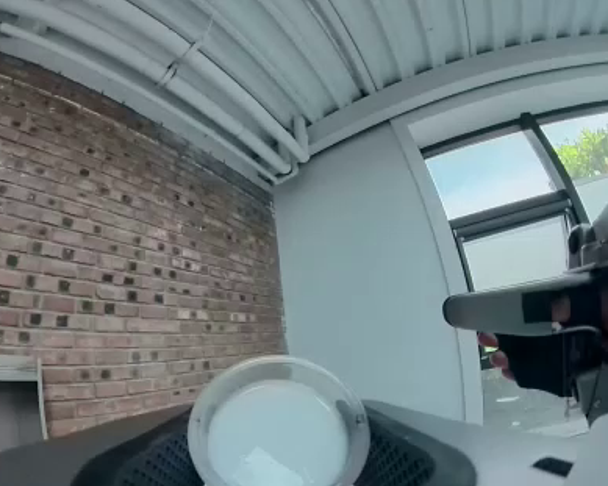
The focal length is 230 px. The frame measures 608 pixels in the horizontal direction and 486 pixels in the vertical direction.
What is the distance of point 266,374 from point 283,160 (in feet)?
5.420

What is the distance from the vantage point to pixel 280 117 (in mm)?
1702

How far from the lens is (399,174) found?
1499 mm

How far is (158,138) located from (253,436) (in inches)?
56.35

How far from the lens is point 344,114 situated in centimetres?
168.7

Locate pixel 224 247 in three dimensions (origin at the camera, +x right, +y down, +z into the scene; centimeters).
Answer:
(-44.5, 1.7, 128.5)

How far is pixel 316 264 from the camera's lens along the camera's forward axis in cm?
159.4

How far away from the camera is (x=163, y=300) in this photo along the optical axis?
85.1cm

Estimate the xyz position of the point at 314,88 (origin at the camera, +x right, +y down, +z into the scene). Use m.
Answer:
(0.091, -1.067, 1.551)

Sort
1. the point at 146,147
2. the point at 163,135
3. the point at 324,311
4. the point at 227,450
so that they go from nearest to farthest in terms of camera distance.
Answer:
the point at 227,450 → the point at 146,147 → the point at 163,135 → the point at 324,311

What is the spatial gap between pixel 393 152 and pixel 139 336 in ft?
5.790

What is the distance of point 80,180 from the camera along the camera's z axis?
2.266 ft

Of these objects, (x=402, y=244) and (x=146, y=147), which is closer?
(x=146, y=147)

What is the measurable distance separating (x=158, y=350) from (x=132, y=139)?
38.96 inches

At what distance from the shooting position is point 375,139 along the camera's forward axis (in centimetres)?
166.4

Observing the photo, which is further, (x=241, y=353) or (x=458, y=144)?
(x=458, y=144)

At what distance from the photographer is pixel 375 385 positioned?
116.6cm

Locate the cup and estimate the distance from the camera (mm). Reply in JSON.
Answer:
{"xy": [278, 439], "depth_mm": 60}
